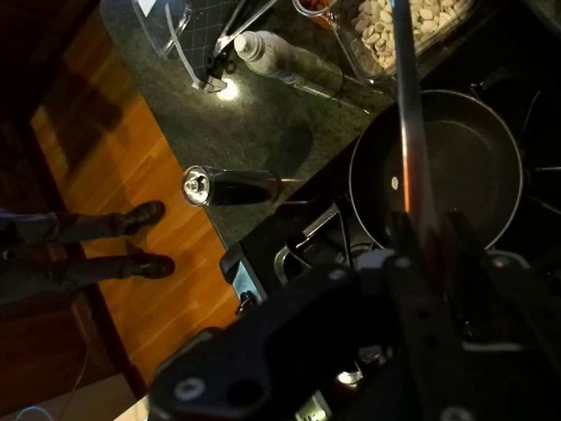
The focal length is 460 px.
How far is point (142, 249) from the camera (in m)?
2.166
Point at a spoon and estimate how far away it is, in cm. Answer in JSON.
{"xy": [411, 107], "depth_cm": 15.9}
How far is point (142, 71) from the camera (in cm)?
91.1
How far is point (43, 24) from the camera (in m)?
2.317
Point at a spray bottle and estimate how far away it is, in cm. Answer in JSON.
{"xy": [293, 66], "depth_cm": 57.7}
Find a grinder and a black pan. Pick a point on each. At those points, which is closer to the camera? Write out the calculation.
Grinder: at (237, 186), depth ≈ 66.5 cm
Black pan: at (469, 163), depth ≈ 54.0 cm
Compare the depths: 54.0 < 66.5
Closer to the camera: black pan
